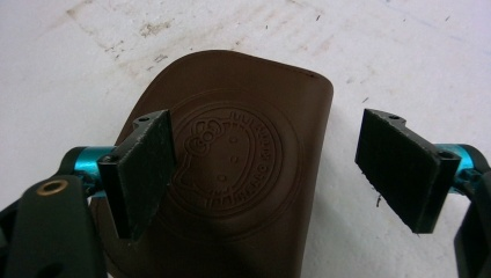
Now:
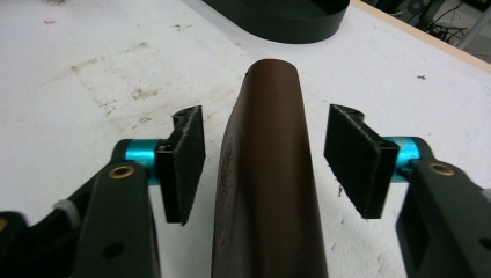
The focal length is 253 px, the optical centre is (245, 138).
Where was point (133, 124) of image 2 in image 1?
[147, 65]
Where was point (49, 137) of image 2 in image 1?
[55, 93]
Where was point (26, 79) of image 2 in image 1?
[20, 32]
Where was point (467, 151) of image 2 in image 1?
out of view
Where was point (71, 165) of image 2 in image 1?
[84, 121]
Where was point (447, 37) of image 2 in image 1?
out of view
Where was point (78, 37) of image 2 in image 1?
out of view
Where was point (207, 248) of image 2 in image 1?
hidden
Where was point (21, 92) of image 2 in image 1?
[18, 47]
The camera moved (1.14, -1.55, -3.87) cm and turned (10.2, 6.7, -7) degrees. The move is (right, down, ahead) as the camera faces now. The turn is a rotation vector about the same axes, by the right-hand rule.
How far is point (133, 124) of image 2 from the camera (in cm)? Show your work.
Same point in image 1: (147, 65)
Lens distortion: small
Corrected for the turn = (147, 65) rotated by (-10.2, -6.7, 7) degrees = (123, 96)
Shift in y = 96 - 124 = -28 px
Pixels from centre = 96 - 138 = -42 px
Depth = (focal length × move down - pixels from centre × move ahead) / shift = (253 × (-1.55) - (-42) × (-3.87)) / (-28) = (-392.15 - 162.54) / (-28) = -554.69 / (-28) = 19.8 cm
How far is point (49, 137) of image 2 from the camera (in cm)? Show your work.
Same point in image 1: (55, 93)
Lens distortion: small
Corrected for the turn = (55, 93) rotated by (-10.2, -6.7, 7) degrees = (15, 110)
Shift in x = 15 - 49 = -34 px
Pixels from centre = 15 - 245 = -230 px
Depth = (focal length × move right - pixels from centre × move ahead) / shift = (253 × 1.14 - (-230) × (-3.87)) / (-34) = (288.42 - 890.1) / (-34) = -601.68 / (-34) = 17.7 cm
